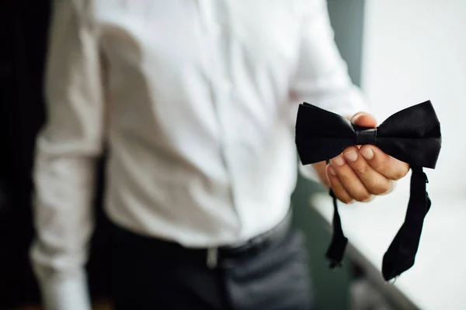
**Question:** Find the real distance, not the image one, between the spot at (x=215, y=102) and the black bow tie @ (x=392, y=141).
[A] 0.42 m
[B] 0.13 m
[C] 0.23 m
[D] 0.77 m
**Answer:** [C]

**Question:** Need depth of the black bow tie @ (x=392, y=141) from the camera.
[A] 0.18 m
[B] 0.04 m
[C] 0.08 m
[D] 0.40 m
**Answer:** [D]

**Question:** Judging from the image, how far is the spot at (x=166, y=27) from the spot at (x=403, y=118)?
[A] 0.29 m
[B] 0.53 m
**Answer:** [A]

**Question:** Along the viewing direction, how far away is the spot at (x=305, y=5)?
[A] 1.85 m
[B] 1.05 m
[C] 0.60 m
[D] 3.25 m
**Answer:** [C]

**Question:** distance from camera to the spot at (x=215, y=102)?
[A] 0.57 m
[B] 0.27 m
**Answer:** [A]

